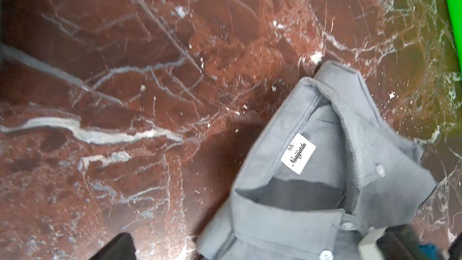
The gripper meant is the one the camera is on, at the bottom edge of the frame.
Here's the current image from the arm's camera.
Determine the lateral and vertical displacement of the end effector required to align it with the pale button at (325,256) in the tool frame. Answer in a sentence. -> Aligning the claw with the pale button at (325,256) in the gripper's own frame takes 5.2 cm to the right and 9.8 cm down.
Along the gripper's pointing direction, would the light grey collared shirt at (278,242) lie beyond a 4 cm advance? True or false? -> true
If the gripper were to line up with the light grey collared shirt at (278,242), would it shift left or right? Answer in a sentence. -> Relative to the gripper, the light grey collared shirt at (278,242) is on the right.
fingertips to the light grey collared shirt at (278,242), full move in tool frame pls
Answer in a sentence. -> In the gripper frame, the offset from the fingertips to the light grey collared shirt at (278,242) is 1.5 cm to the right, 9.2 cm down and 7.1 cm forward.
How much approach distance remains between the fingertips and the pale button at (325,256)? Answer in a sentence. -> In the pointing direction, the distance still to close between the jaws and the pale button at (325,256) is 6.3 cm.
